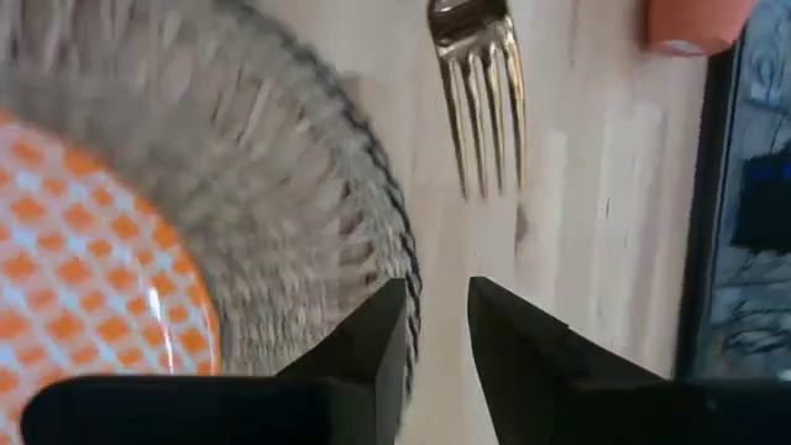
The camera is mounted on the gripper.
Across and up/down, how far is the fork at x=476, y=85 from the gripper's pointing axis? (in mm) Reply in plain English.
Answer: Go 40 millimeters to the right and 49 millimeters up.
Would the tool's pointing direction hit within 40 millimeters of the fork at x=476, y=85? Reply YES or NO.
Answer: NO
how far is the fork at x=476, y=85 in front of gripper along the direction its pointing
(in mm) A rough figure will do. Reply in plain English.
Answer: Still 180 millimeters.
